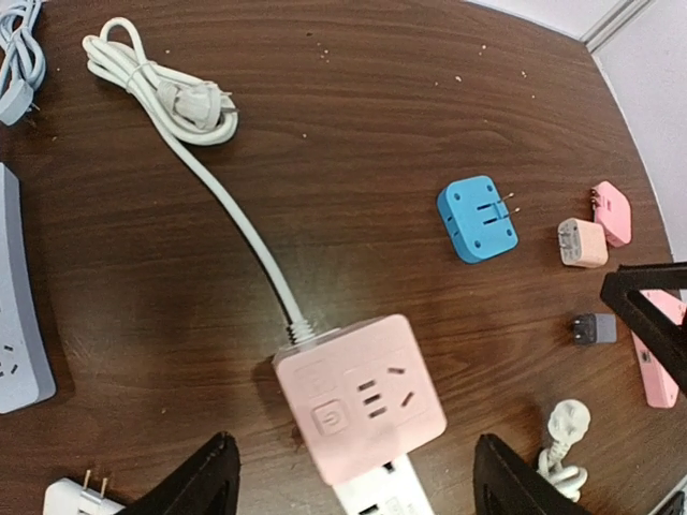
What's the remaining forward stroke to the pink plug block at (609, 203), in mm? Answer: About 266 mm along the axis.
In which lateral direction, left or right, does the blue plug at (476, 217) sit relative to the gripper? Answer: Right, no doubt.
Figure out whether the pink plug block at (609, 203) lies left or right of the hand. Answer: Hmm, right.
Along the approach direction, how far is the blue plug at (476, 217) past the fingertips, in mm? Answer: 197 mm in the pointing direction.
